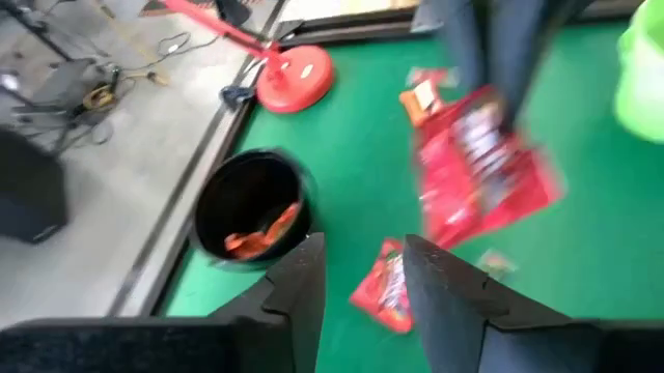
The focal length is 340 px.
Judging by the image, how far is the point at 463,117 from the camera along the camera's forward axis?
0.441 feet

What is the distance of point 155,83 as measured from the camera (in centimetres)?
251.9

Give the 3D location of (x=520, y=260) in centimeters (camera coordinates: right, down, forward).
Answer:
(20.4, 7.8, 36.7)

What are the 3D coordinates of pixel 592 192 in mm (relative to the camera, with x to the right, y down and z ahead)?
(292, 2, 377)

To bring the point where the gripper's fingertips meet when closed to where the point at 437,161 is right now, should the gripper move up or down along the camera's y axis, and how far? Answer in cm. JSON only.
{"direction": "up", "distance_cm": 3.1}

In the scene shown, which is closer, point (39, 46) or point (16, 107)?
point (16, 107)

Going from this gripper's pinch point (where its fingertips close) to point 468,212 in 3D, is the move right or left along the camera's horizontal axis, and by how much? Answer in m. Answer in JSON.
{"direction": "right", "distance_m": 0.042}

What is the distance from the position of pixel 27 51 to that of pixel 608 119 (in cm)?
463.1

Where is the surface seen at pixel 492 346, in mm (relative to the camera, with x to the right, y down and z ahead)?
(27, 27, 57)

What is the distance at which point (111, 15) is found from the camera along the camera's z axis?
136.66 inches

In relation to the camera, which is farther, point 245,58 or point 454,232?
point 245,58

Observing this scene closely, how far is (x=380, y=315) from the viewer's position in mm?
378

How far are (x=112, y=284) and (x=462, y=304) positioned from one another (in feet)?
6.678

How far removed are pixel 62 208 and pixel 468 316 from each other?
2619mm

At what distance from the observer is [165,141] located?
2126 millimetres

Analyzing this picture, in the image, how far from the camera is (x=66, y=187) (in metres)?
2.222

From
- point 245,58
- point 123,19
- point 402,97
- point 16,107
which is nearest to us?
point 402,97

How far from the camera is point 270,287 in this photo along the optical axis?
0.227 feet

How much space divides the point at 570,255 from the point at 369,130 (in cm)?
30.7

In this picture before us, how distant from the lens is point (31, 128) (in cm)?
270.6

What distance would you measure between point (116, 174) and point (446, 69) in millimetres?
2235

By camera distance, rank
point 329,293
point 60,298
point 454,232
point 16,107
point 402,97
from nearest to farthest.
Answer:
point 454,232, point 329,293, point 402,97, point 60,298, point 16,107

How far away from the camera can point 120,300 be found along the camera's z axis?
161.7 cm

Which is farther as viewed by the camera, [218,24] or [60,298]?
[60,298]

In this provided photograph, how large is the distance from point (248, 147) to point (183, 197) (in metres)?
1.400

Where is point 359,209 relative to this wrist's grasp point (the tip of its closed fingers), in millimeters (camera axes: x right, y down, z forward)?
(24, 8, 354)

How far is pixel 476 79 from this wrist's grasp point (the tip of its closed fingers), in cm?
8.3
